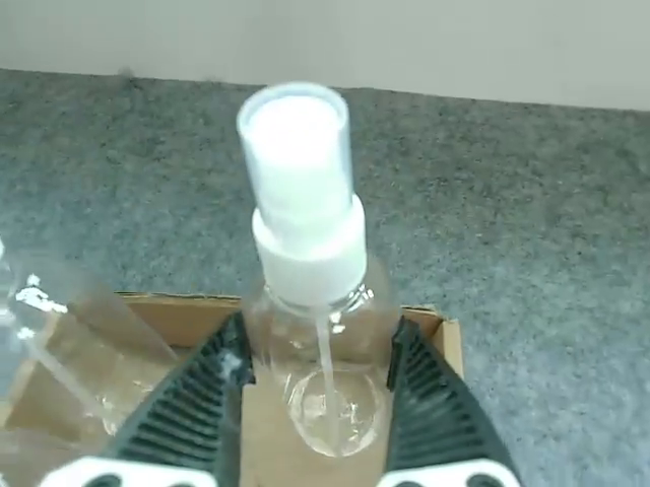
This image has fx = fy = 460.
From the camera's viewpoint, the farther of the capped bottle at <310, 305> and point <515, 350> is point <515, 350>.
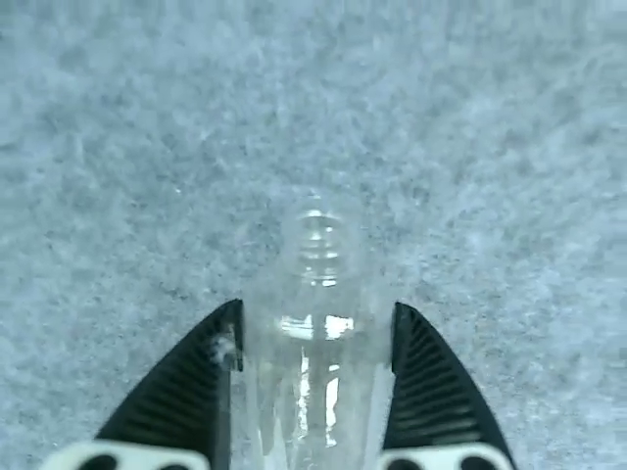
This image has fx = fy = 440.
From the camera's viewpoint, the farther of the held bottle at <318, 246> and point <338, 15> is the held bottle at <318, 246>.
